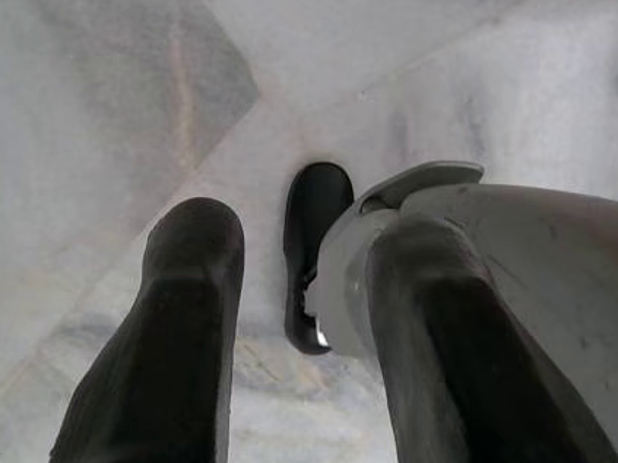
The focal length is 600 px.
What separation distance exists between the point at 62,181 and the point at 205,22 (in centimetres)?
22.4

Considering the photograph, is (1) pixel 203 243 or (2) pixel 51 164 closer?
(1) pixel 203 243

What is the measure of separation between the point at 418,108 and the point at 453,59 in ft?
0.21

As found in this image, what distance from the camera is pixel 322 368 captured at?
64.1 cm

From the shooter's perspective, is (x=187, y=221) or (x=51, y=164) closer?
(x=187, y=221)

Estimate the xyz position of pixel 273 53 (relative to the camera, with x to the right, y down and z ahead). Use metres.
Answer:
(-0.037, -0.186, 0.615)

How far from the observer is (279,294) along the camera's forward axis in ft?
2.08

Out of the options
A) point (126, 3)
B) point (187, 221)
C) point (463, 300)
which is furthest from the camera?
point (126, 3)

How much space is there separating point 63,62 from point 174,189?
0.576ft

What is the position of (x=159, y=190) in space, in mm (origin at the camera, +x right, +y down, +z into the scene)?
(-156, -43, 614)

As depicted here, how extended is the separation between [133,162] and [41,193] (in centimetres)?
10.3

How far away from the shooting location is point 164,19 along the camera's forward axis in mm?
602

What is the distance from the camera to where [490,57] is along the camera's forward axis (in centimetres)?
64.5

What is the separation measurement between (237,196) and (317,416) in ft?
0.82

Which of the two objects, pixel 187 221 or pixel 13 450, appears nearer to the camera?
pixel 187 221

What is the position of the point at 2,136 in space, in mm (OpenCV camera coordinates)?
(-321, -100, 597)

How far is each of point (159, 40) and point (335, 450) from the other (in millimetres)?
473

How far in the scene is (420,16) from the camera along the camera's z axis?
2.070 ft

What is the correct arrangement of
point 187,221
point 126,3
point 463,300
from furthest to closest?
point 126,3
point 187,221
point 463,300

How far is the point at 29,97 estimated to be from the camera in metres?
0.60

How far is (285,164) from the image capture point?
0.62 m

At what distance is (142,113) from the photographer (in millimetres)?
608

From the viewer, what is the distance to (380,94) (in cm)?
63.1
